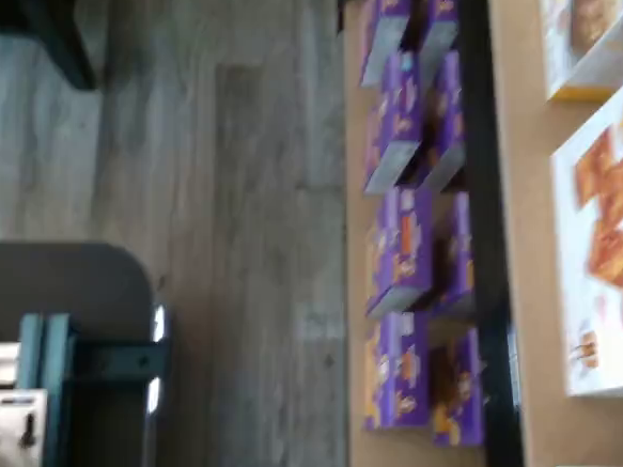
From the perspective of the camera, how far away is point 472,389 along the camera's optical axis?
2.638ft

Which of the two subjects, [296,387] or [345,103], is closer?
[296,387]

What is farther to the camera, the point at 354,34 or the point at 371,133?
the point at 354,34

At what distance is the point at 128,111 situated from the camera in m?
1.169

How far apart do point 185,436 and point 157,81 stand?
625mm

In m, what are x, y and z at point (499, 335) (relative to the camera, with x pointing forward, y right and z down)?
(0.378, 0.111, 0.060)

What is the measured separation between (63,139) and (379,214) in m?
0.590

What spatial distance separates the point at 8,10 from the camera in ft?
3.792

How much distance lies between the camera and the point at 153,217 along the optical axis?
110.9cm

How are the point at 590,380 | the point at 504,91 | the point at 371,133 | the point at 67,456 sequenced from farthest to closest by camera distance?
the point at 371,133, the point at 67,456, the point at 504,91, the point at 590,380

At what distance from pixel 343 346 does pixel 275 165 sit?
34.5 centimetres

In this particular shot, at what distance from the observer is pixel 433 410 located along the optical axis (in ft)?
3.114

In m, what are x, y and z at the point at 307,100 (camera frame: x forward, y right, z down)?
(1.203, -0.008, -0.246)

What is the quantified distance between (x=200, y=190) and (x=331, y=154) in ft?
0.803

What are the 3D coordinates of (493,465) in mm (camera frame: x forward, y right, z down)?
(377, 107, 137)

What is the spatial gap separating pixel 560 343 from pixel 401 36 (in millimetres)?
719

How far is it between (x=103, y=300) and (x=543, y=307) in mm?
511

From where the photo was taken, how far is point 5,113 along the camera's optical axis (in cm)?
115.0

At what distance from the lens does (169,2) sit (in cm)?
124.7

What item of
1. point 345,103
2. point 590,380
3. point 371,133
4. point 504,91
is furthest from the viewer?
point 345,103

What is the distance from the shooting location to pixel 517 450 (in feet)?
1.139

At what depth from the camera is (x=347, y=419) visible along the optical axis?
1026 mm

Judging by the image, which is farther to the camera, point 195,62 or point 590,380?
point 195,62
